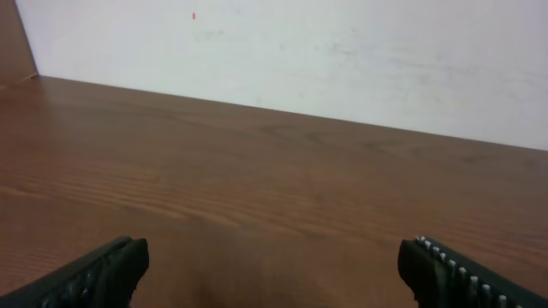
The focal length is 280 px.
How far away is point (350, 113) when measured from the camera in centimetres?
61.2

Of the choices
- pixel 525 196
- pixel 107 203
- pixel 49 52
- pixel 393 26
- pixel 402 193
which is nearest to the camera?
pixel 107 203

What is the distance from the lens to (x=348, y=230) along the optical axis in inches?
12.93

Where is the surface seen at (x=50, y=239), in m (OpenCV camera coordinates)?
(-0.219, 0.083, 0.267)

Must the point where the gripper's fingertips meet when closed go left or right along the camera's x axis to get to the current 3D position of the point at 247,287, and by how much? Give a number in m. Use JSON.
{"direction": "left", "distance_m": 0.025}

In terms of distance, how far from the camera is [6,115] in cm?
44.6

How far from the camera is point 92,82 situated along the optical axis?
606mm

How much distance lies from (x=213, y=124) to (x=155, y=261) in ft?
0.962

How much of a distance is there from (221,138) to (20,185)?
26.2 cm

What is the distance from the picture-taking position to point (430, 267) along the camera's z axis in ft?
0.277

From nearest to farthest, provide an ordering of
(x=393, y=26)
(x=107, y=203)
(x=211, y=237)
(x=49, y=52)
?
(x=211, y=237) → (x=107, y=203) → (x=393, y=26) → (x=49, y=52)

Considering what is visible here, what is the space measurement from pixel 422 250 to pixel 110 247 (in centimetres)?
9.7

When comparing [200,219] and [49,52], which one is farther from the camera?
[49,52]

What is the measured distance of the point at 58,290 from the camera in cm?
6.2

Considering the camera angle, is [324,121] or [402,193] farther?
[324,121]

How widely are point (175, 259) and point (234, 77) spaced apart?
0.414 metres

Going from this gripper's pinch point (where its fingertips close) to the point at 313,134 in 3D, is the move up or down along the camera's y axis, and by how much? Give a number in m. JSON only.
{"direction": "up", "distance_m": 0.071}

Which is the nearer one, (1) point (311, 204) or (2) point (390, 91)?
(1) point (311, 204)

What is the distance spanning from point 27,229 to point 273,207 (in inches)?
10.00

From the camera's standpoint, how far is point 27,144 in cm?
39.0

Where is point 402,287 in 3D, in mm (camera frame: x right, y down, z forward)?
(125, 131, 273)

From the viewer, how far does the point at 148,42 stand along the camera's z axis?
0.559m

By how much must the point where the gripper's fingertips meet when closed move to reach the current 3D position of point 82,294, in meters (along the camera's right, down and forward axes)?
(-0.048, 0.002, -0.026)

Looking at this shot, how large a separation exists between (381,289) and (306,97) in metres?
0.420

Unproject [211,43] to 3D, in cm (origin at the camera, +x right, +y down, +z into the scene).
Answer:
(-12.8, -22.2, 55.2)

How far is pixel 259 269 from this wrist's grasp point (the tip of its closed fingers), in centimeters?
19.2

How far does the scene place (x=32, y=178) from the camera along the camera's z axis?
0.334m
